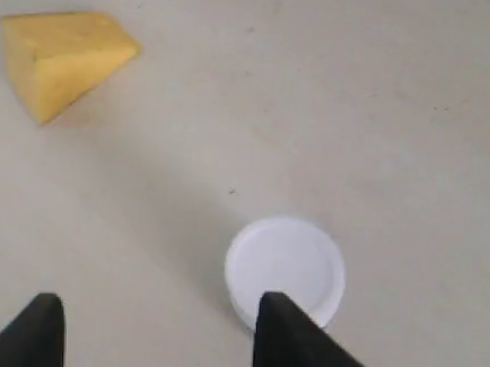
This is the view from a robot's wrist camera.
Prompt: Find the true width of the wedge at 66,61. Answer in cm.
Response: 6.5 cm

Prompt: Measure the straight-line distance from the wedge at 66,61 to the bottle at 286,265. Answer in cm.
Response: 16.7 cm

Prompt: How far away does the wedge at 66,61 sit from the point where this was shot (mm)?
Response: 288 mm

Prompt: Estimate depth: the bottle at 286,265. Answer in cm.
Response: 18.0 cm

